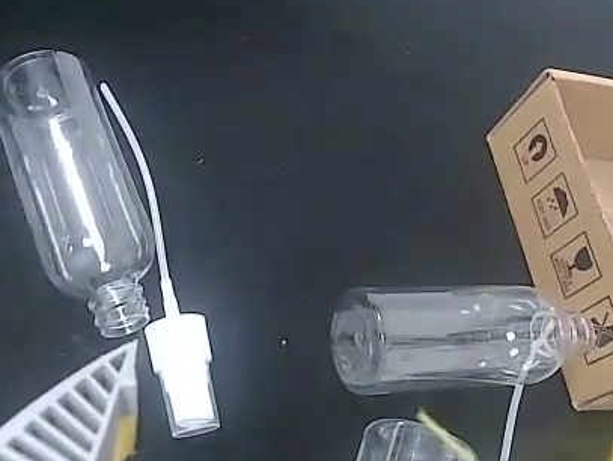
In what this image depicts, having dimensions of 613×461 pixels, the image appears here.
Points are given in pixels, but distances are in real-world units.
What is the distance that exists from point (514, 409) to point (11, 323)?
0.219 meters

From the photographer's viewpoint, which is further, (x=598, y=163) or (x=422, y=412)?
(x=598, y=163)

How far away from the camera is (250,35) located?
0.425 m

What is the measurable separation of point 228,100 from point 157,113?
0.141 feet

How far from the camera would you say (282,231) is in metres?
0.340

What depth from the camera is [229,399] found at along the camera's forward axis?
28.0 cm

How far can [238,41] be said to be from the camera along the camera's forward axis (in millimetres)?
420

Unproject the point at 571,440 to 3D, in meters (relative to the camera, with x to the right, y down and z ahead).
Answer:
(0.114, 0.091, 0.301)

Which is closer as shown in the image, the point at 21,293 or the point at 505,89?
the point at 21,293

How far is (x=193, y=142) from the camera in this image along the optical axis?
0.365 metres

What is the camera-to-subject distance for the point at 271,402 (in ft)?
0.928

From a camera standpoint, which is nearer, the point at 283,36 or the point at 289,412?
the point at 289,412

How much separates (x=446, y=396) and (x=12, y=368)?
184mm

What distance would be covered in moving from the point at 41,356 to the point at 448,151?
254mm

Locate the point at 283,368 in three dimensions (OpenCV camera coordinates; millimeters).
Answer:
(-10, 60, 294)

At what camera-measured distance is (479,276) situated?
1.143ft

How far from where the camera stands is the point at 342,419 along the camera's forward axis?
287 millimetres

